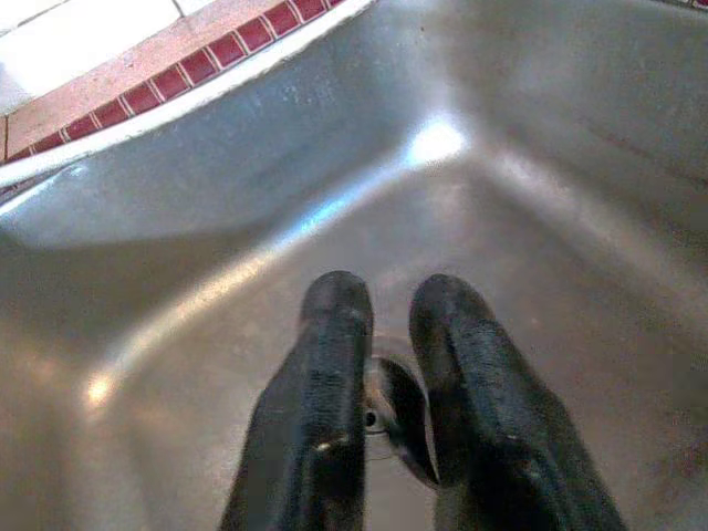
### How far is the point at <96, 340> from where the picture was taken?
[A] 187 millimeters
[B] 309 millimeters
B

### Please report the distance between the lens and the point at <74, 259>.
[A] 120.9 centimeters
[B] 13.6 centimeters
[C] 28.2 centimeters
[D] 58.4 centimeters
C

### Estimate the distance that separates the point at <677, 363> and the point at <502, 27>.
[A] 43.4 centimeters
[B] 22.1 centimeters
B

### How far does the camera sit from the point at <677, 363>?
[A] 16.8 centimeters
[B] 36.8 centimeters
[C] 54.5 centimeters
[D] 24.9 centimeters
D

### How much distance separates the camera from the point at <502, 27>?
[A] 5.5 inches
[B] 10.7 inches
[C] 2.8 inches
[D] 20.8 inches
B

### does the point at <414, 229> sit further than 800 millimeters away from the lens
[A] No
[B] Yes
A

